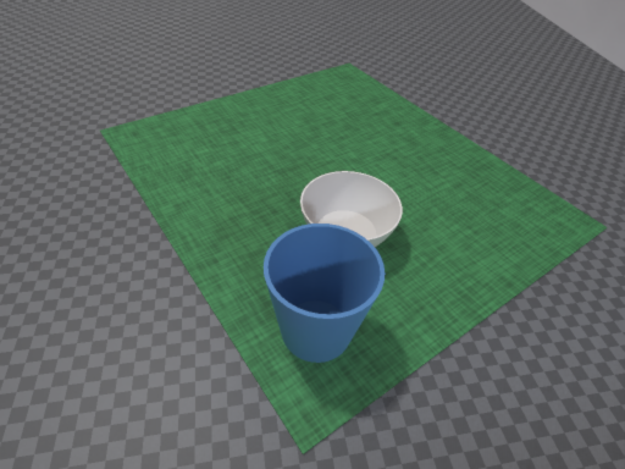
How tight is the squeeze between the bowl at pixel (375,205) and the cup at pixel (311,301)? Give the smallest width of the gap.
2.9 centimetres.
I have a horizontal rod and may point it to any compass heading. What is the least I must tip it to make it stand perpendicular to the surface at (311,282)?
9°.
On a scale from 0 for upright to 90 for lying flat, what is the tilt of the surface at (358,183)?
18°.
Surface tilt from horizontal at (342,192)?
65°.
